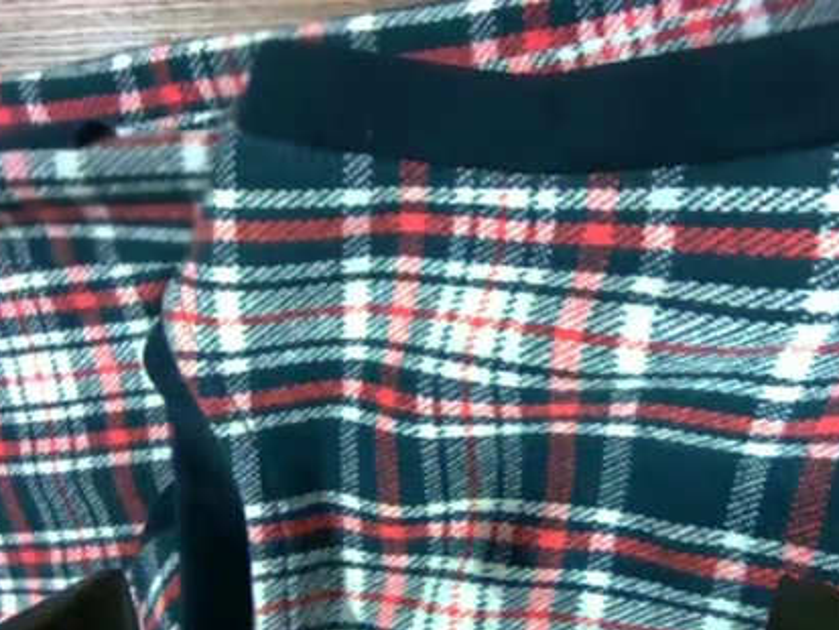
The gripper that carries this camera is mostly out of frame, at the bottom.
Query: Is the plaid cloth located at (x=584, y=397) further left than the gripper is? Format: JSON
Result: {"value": false}
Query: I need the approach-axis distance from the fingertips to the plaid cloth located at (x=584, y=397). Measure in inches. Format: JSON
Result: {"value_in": 0.6}
